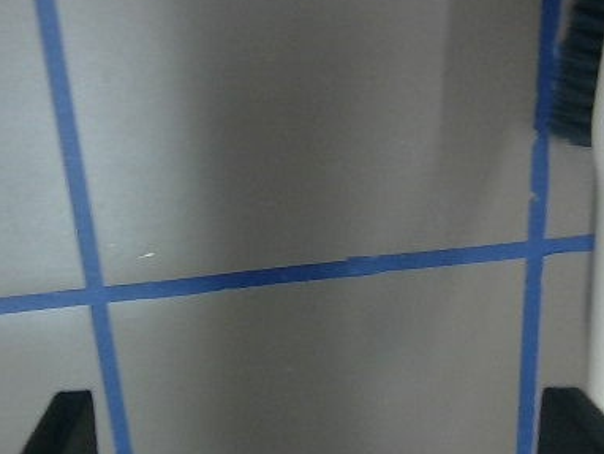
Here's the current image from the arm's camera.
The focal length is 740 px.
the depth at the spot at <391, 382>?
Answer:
about 43.3 cm
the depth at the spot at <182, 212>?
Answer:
about 38.6 cm
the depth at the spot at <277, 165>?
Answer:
about 38.1 cm
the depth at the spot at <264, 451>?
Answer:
about 44.4 cm
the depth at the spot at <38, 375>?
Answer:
about 41.4 cm
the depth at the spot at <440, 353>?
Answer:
about 42.8 cm
